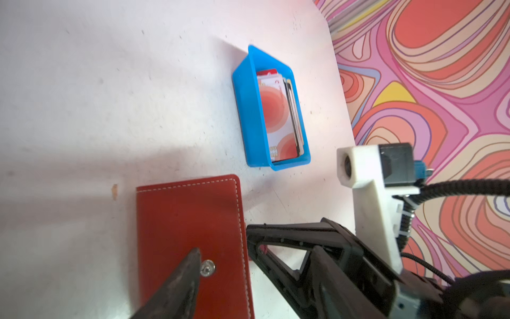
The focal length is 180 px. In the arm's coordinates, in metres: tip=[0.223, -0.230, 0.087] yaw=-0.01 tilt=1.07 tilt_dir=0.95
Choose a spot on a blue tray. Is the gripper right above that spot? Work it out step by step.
Blue tray: at (257, 61)
Spot straight below the gripper: (222, 254)
Gap right in the picture ≈ 0.043 m
Gap up in the picture ≈ 0.183 m
Picture right, in the arm's axes = (cos(yaw), sin(yaw)) = (cos(-0.01), sin(-0.01)) = (1.000, -0.010)
Picture up, in the arm's axes = (-sin(yaw), cos(yaw)) = (0.010, 1.000)
Move = gap right × picture right + gap up × picture up = 0.043 × (1.000, -0.010) + 0.183 × (0.010, 1.000) = (0.045, 0.183) m
New position = tip + move = (0.223, -0.230) + (0.045, 0.183) = (0.268, -0.047) m
Length of the move = √(0.045² + 0.183²) = 0.188 m
Lined up (within 0.02 m)? 0.188 ≥ 0.02, so no
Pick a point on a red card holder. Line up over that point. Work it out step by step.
Red card holder: at (190, 213)
Spot straight below the gripper: (222, 254)
Gap right in the picture ≈ -0.019 m
Gap up in the picture ≈ 0.023 m
Picture right, in the arm's axes = (cos(yaw), sin(yaw)) = (cos(-0.01), sin(-0.01)) = (1.000, -0.010)
Picture up, in the arm's axes = (-sin(yaw), cos(yaw)) = (0.010, 1.000)
Move = gap right × picture right + gap up × picture up = -0.019 × (1.000, -0.010) + 0.023 × (0.010, 1.000) = (-0.019, 0.023) m
New position = tip + move = (0.223, -0.230) + (-0.019, 0.023) = (0.204, -0.207) m
Length of the move = √((-0.019)² + 0.023²) = 0.030 m
Lined up before the move (within 0.02 m)? 0.030 ≥ 0.02, so no
